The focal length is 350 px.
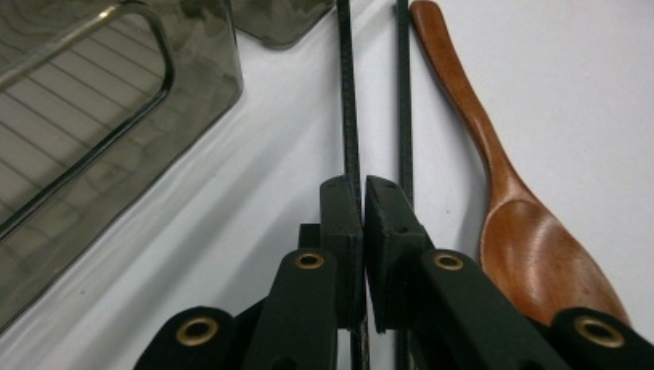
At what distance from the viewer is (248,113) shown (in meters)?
0.147

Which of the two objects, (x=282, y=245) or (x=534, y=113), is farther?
(x=534, y=113)

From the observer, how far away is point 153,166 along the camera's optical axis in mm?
121

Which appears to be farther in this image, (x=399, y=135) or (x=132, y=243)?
(x=399, y=135)

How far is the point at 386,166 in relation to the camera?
0.139 m

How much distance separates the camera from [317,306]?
0.194ft

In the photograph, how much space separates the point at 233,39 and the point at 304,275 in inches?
3.79

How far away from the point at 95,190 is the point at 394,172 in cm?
10.3

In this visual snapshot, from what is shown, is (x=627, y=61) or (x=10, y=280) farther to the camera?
(x=627, y=61)

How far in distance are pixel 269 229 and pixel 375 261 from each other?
2.04 inches

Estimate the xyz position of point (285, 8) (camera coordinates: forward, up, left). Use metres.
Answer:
(0.148, 0.075, 0.018)

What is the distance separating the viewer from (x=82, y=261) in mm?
113

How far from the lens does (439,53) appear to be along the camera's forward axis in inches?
6.48

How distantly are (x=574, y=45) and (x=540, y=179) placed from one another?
0.312 feet

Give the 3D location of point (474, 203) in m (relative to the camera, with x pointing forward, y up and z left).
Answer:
(0.136, -0.007, -0.058)

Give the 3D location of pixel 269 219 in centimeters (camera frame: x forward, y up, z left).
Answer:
(12.6, -1.2, 2.1)

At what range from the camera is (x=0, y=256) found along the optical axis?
0.086 metres

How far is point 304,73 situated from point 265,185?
0.060 meters

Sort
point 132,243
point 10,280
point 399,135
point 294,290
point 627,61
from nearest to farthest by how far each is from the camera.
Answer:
point 294,290 → point 10,280 → point 132,243 → point 399,135 → point 627,61

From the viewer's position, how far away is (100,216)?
4.35 inches

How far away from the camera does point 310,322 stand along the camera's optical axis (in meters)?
0.056

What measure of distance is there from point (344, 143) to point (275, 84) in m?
0.044

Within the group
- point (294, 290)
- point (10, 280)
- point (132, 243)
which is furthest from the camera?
point (132, 243)
